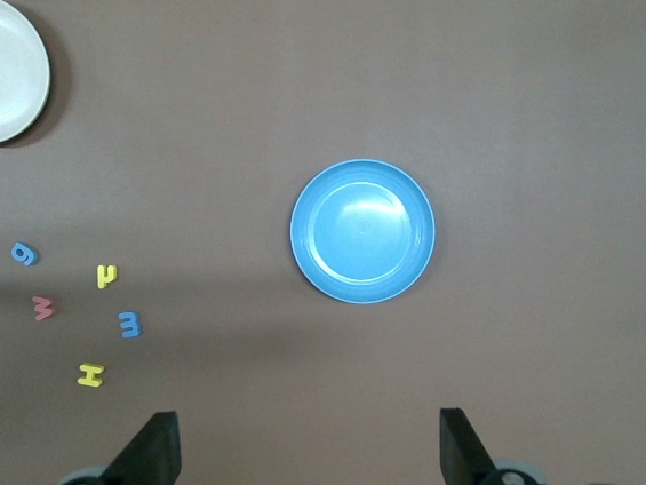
**I want to know how far the spot at pixel x=174, y=130 is from the camera.
[a] 63.0 centimeters
[b] 30.4 centimeters**
a

**Would you say the spot at pixel x=96, y=236 lies more than 45 centimeters from where the camera is?
[a] Yes
[b] No**
a

**I'd like the distance from the camera to the spot at pixel x=60, y=34.
[a] 213.8 centimeters
[b] 63.0 centimeters
[c] 116.1 centimeters**
b

**The spot at pixel x=288, y=412 — depth?
[a] 166.2 centimeters
[b] 103.2 centimeters
[c] 39.8 centimeters
[d] 64.1 centimeters**
d

**Checking: how far is the spot at pixel x=619, y=177 from the spot at pixel x=288, y=412?
[a] 84.7 centimeters
[b] 57.7 centimeters**
b

**What distance is the spot at pixel x=478, y=116 from the camera at?
[a] 60.9 centimeters
[b] 30.7 centimeters**
a

